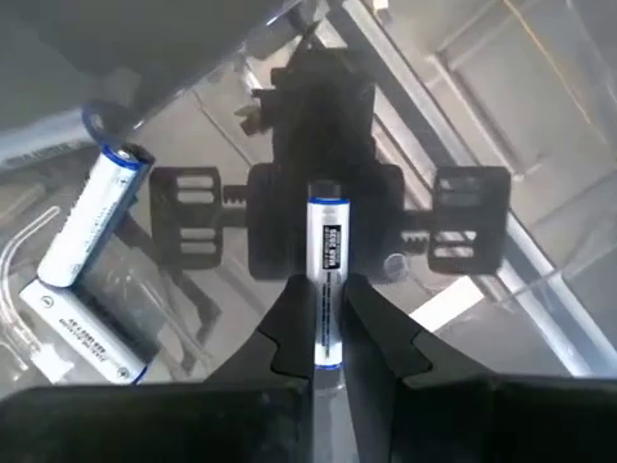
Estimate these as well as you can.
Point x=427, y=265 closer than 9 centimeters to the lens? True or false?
False
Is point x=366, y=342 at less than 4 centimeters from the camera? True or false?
False
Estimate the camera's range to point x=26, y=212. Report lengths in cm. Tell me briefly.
It's 12.0 centimeters away.
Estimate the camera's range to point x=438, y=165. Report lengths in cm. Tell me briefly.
That's 11.5 centimeters.
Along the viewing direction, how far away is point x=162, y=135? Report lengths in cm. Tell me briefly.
Looks like 11.4 centimeters.
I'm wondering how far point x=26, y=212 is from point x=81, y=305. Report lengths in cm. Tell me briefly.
Estimated: 3.3 centimeters.
